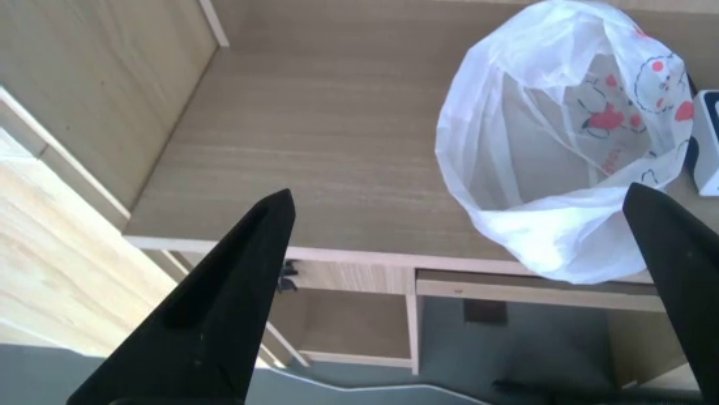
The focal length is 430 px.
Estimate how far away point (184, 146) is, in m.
0.52
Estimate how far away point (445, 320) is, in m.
1.11
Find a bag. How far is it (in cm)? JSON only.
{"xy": [573, 132], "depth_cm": 53.0}
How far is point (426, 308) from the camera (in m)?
1.13
